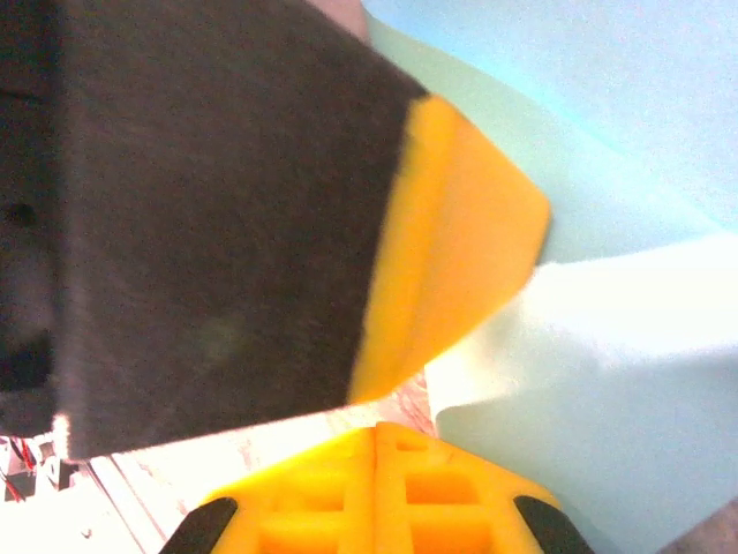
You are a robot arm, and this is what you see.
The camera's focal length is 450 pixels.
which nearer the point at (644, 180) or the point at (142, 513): point at (644, 180)
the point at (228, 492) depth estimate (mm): 66
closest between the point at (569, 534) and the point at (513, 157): point at (569, 534)
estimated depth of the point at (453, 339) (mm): 61
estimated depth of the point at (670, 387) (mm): 66
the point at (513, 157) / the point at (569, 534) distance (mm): 56
